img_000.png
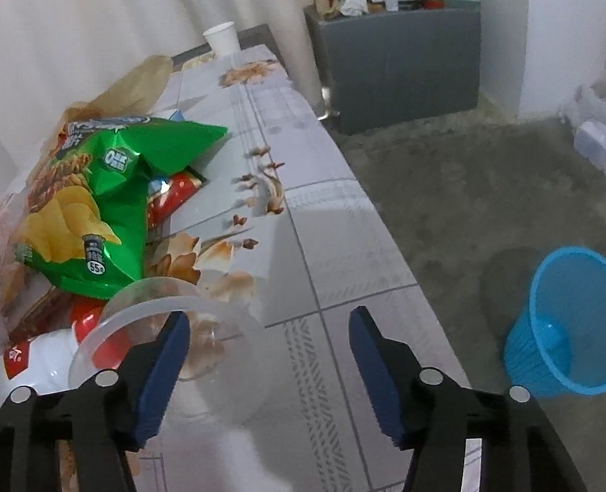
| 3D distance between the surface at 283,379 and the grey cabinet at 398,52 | 1.010 m |
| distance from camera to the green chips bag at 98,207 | 0.187 m |
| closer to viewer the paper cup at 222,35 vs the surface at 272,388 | The surface at 272,388 |
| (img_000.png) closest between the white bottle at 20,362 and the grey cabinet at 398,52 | The white bottle |
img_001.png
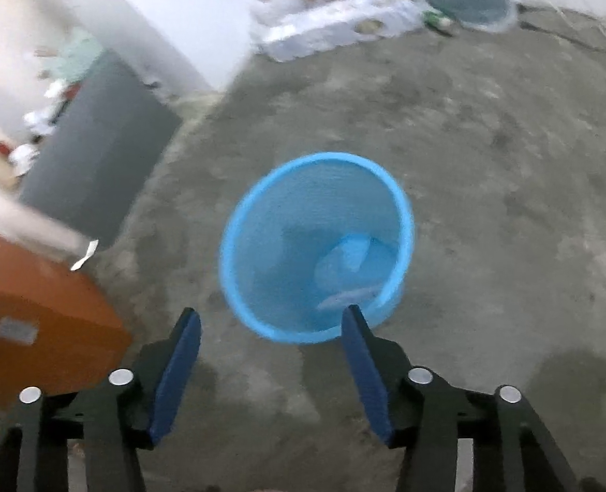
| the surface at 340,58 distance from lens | 0.881 m |
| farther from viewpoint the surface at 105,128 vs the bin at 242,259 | The surface at 105,128 |
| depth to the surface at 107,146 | 0.893 m |
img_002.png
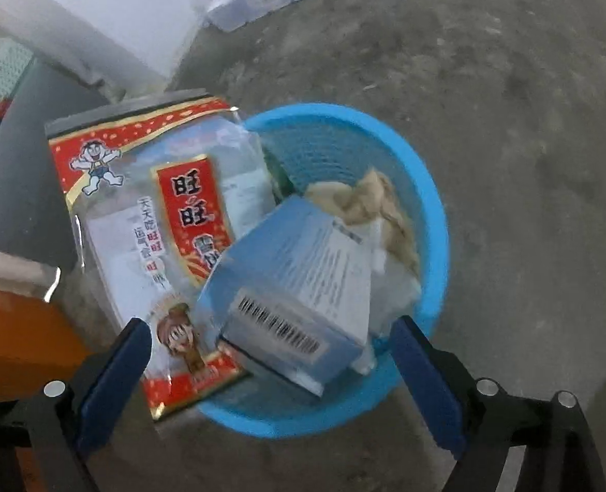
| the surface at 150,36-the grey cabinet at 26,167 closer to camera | The grey cabinet at 26,167 |
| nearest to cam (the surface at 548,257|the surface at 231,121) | The surface at 231,121 |
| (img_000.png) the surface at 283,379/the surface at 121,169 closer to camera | The surface at 283,379 |
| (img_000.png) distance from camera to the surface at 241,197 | 0.248 m |
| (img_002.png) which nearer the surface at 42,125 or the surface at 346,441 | The surface at 346,441 |
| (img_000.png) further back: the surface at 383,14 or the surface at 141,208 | The surface at 383,14 |
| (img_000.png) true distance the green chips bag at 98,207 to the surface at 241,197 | 0.111 m |
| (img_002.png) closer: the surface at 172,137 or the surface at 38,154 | The surface at 172,137 |
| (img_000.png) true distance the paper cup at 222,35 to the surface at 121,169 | 0.555 m |
